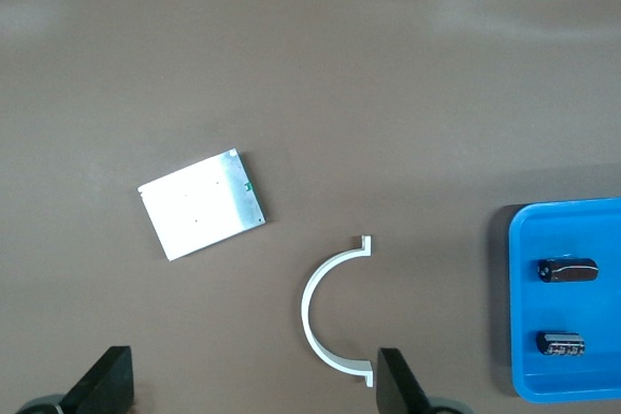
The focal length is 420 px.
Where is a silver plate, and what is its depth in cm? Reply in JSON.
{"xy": [204, 203], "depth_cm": 51.2}
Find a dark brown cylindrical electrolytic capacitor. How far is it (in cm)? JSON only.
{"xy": [552, 270], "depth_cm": 53.1}
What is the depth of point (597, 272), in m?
0.529
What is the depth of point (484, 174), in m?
0.551
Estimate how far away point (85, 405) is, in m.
0.117
